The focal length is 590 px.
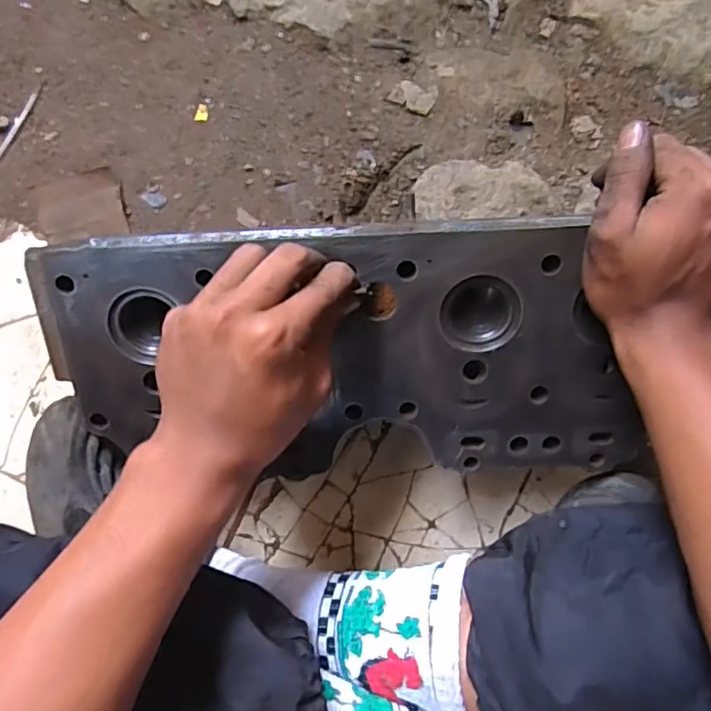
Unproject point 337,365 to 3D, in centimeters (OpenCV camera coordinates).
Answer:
(-1.2, 0.7, 38.9)

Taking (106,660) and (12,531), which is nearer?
(106,660)

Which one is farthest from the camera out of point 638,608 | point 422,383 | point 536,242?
point 422,383

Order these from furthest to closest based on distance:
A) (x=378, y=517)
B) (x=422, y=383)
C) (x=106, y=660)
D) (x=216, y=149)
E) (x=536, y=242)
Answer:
1. (x=216, y=149)
2. (x=378, y=517)
3. (x=422, y=383)
4. (x=536, y=242)
5. (x=106, y=660)

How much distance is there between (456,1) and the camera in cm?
55.7

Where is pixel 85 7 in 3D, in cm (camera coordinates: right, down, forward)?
(-25.5, -32.9, 56.1)

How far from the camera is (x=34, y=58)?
0.562 m

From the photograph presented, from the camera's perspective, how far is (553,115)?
0.534 meters

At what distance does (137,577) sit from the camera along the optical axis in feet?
0.897

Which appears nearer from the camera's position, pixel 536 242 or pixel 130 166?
pixel 536 242

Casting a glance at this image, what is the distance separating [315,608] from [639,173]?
1.098 feet

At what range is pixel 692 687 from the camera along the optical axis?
11.19 inches

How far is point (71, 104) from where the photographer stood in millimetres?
551

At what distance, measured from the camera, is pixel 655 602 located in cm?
31.0

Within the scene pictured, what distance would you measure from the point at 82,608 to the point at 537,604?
0.241 m

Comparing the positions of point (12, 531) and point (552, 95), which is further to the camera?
point (552, 95)

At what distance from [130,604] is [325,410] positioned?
17.4 cm

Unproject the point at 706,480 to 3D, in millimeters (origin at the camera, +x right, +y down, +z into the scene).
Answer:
(164, 59, 279)

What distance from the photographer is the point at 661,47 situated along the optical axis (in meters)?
0.540

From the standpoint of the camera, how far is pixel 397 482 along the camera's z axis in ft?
1.642

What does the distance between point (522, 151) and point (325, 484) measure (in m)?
0.336

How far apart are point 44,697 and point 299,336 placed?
0.188 meters

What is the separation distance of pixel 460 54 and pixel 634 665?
49.8 cm
